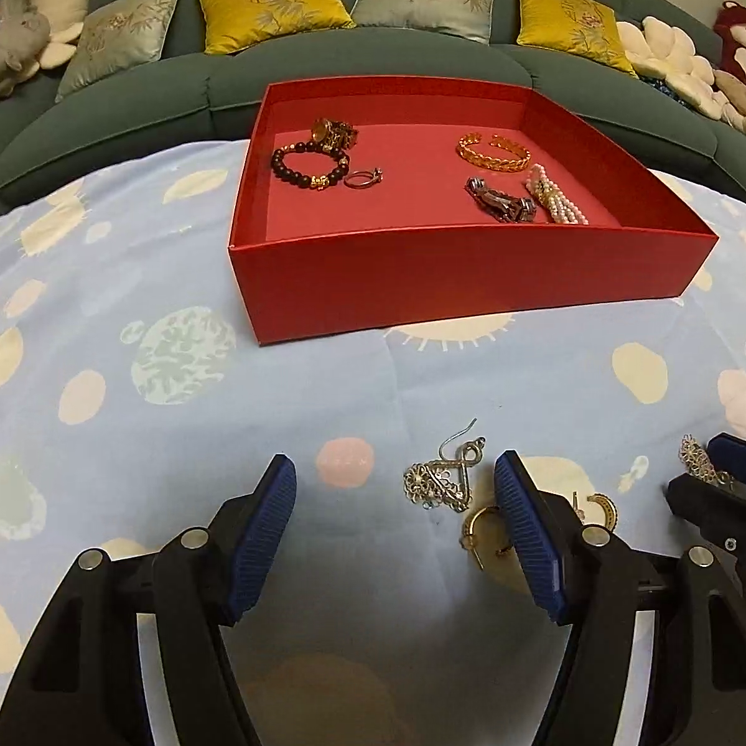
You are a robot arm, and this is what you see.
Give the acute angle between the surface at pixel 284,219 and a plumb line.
about 87°

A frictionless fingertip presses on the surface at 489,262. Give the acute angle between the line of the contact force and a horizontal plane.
about 1°

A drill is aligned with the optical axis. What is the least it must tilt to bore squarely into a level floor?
about 33°

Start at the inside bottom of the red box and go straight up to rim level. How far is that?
about 48 mm

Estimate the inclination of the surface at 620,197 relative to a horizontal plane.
about 90°

